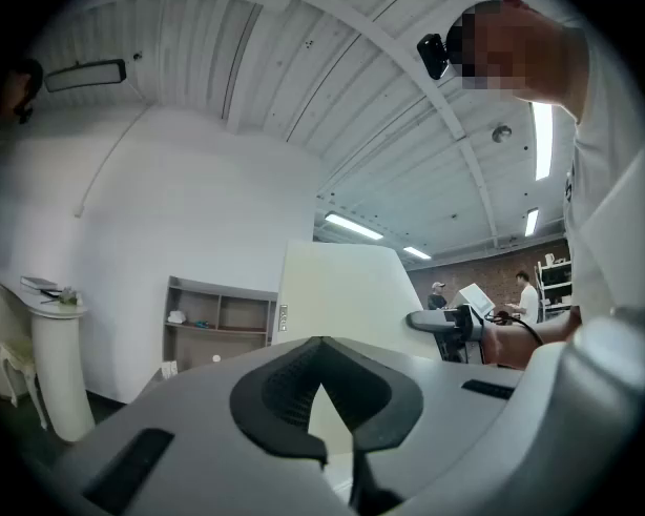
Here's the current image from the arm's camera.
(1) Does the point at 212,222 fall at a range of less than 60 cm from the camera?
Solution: No
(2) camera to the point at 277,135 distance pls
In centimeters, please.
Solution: I'd say 143.3 cm.
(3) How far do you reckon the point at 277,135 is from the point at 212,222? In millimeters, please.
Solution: Straight line: 1215 mm.
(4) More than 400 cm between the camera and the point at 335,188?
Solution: No
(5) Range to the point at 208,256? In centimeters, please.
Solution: The depth is 93.7 cm.
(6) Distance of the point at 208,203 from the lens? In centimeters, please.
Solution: That's 98.8 cm.
